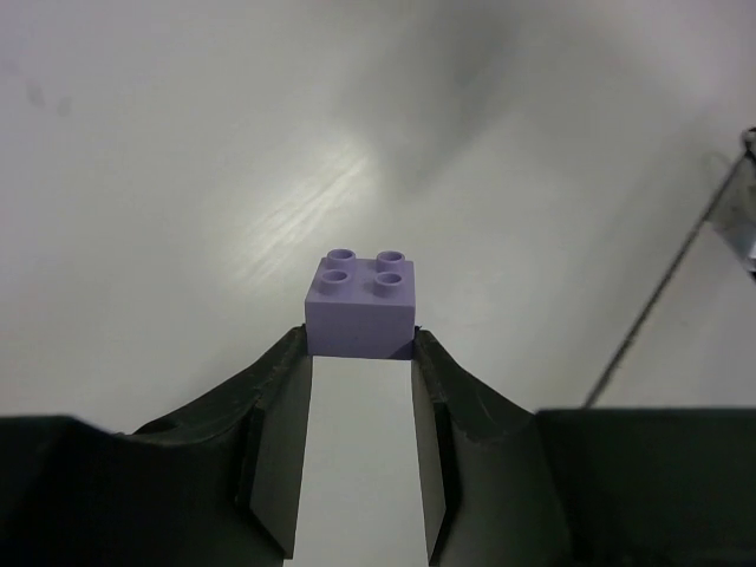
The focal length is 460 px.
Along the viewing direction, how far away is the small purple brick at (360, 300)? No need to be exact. I'd estimate 5 inches.
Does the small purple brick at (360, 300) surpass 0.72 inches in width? Yes
